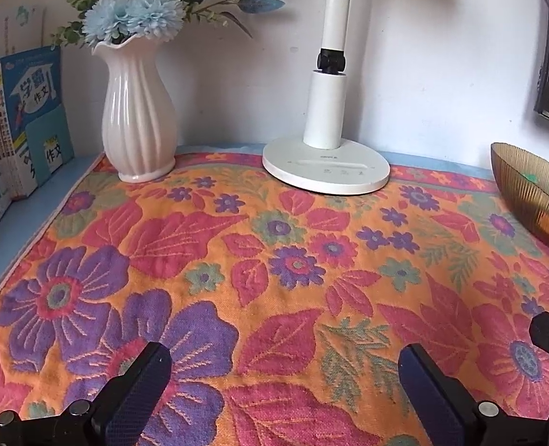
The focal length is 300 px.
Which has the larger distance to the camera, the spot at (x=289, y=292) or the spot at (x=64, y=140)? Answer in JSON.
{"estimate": "spot at (x=64, y=140)"}
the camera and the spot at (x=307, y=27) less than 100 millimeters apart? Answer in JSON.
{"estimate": false}
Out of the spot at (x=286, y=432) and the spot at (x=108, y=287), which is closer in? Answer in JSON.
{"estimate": "spot at (x=286, y=432)"}
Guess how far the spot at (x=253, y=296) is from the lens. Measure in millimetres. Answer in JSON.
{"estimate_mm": 185}
